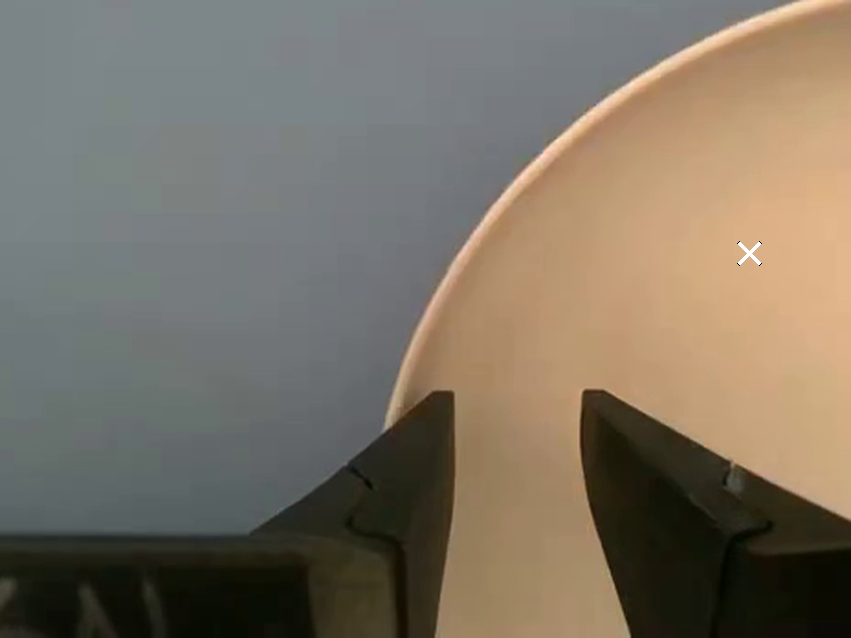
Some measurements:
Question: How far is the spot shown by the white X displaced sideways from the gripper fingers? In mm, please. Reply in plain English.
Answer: 50 mm right, roughly.

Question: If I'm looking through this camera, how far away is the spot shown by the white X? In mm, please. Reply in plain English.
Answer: Approximately 122 mm.

